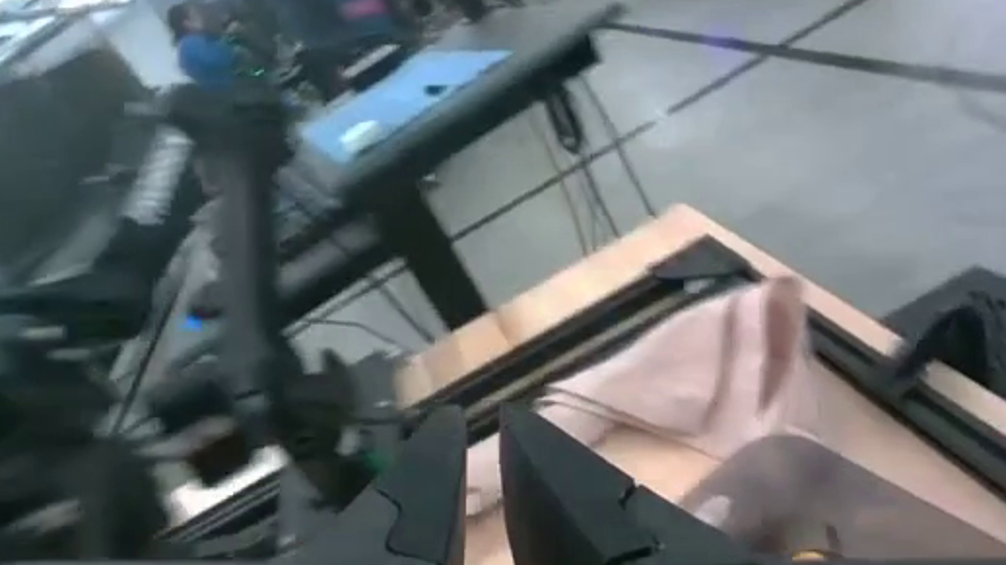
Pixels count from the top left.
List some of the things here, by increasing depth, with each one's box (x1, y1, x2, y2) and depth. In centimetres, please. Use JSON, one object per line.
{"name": "pink cloth", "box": [468, 278, 818, 515], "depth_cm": 40.4}
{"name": "black plastic part", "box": [649, 241, 750, 283], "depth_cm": 52.2}
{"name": "blue board", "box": [301, 50, 511, 163], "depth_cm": 97.7}
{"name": "black plastic part", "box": [542, 85, 587, 155], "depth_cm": 122.6}

